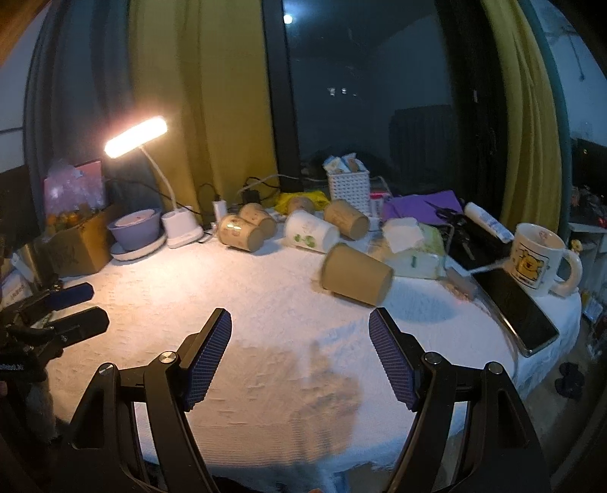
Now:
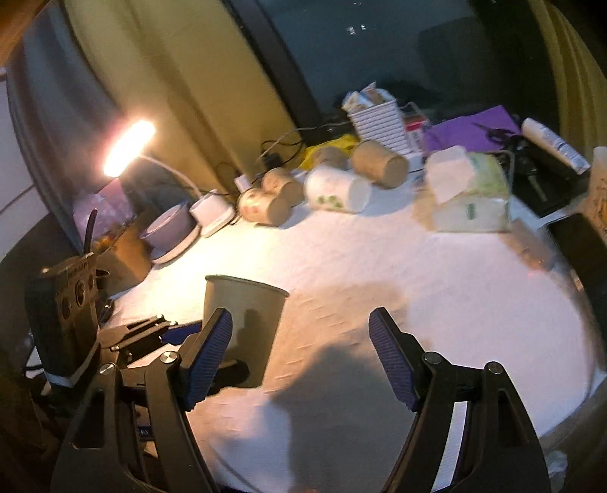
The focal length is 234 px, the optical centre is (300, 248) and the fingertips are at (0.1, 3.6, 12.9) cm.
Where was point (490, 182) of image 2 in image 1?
[431, 245]
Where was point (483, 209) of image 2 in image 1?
[423, 261]
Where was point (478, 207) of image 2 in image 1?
[419, 259]
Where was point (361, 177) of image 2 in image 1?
[335, 226]
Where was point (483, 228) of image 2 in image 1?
[421, 275]
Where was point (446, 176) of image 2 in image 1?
[400, 236]
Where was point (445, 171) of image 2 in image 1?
[400, 232]
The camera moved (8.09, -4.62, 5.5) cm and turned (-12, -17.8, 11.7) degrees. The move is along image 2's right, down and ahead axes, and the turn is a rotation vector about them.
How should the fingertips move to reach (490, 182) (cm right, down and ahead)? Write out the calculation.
Match in image 1: (431, 245)
Lens distortion: too large to triangulate
Depth ≈ 17.6 cm
Right of the camera ≈ 19.8 cm
Down from the camera ≈ -6.9 cm
From the fingertips = (right, down, depth) − fingertips = (19.8, -6.9, 17.6) − (0.1, 3.6, 12.9) = (19.7, -10.5, 4.7) cm
Between the fingers? no
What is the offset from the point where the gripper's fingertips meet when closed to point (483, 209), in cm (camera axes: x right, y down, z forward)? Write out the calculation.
Match in image 1: (423, 261)
Lens distortion: too large to triangulate
Depth ≈ 17.6 cm
Right of the camera ≈ 18.1 cm
Down from the camera ≈ -3.8 cm
From the fingertips = (right, down, depth) − fingertips = (18.1, -3.8, 17.6) − (0.1, 3.6, 12.9) = (18.0, -7.4, 4.7) cm
Between the fingers? no
